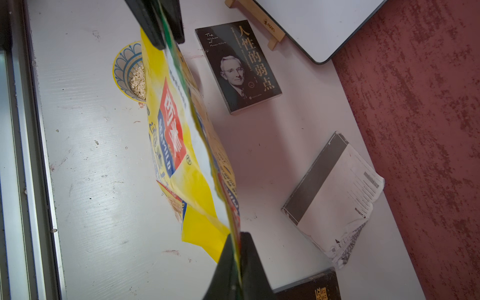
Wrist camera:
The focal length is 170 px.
The estimate for the length of the dark book at column 247, row 82 is 209 mm.
